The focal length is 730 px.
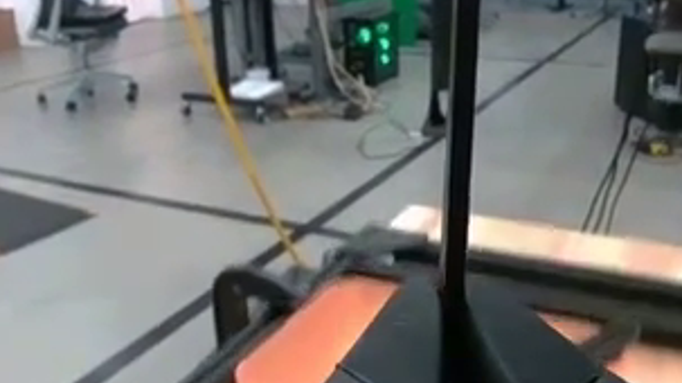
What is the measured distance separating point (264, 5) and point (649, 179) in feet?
8.272

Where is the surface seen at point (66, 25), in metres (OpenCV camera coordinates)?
(-1.744, -1.056, 4.734)

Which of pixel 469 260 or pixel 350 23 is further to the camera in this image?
pixel 350 23

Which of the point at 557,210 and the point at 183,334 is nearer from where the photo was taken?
the point at 183,334

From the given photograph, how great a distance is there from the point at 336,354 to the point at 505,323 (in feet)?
1.279

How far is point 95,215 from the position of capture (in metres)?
2.978

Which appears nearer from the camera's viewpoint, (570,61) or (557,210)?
(557,210)

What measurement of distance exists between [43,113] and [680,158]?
356.7 centimetres

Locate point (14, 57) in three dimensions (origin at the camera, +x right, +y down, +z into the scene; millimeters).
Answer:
(-2417, -996, 5530)

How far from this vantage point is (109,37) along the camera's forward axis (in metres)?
4.960

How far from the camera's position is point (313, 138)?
383.9cm

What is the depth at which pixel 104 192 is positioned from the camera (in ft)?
10.561

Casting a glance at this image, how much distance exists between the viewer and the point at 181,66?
5.265m

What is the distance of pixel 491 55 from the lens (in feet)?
17.013

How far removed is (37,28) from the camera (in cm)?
469.9

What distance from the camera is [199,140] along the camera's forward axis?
12.690 ft

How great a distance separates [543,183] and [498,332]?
308.7cm

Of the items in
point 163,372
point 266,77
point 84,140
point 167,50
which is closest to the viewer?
point 163,372

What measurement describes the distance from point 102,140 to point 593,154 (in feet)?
8.244

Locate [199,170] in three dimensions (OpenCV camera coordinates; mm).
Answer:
(-657, -100, 3451)

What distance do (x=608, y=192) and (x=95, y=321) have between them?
1.978 metres

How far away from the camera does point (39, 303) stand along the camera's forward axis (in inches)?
92.21

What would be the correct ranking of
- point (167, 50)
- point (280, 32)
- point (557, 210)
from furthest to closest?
point (167, 50)
point (280, 32)
point (557, 210)
